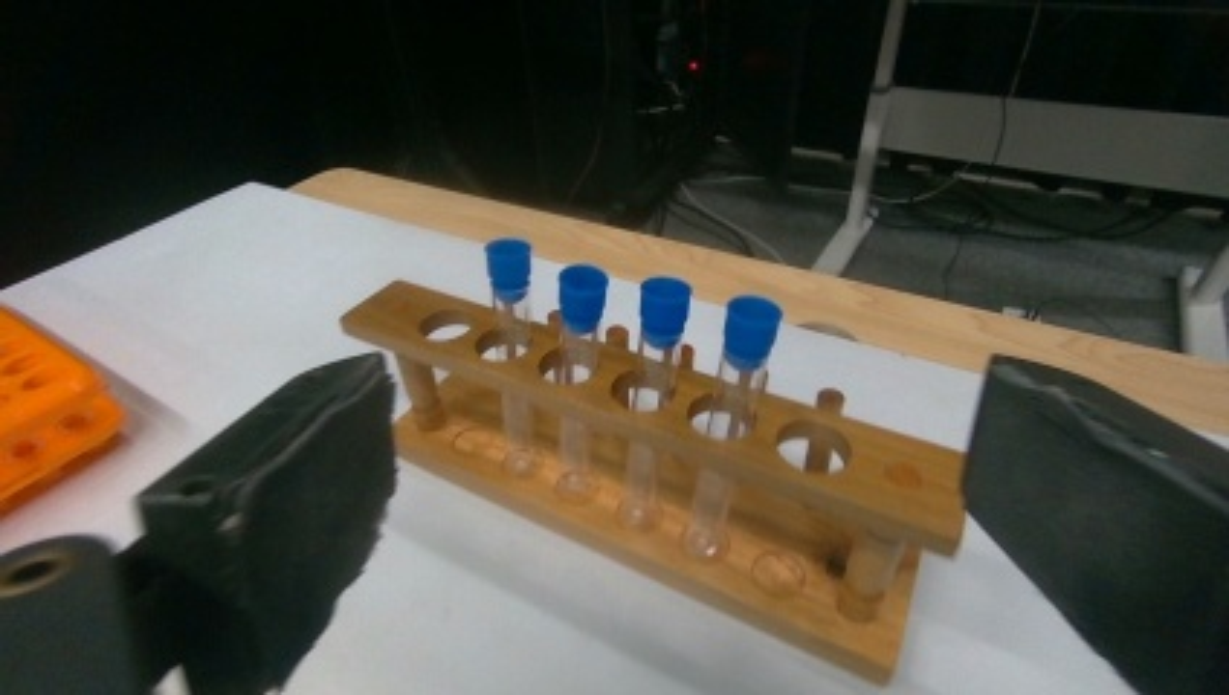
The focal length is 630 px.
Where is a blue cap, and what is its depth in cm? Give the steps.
Position in the image: (662, 291)
Opposite edges: (666, 279), (666, 346)
Apparent size = 346 - 279 = 67 px
Physical size ≈ 2.1 cm
Distance from the camera = focal length · physical size / apparent size = 630 · 2.1 / 67 = 19.7 cm
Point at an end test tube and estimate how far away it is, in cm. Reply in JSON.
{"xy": [752, 314], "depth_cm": 18.5}
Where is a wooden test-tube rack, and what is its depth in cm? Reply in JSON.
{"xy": [894, 490], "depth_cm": 18.2}
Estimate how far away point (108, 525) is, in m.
0.292
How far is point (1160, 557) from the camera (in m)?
0.062
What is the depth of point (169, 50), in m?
1.060
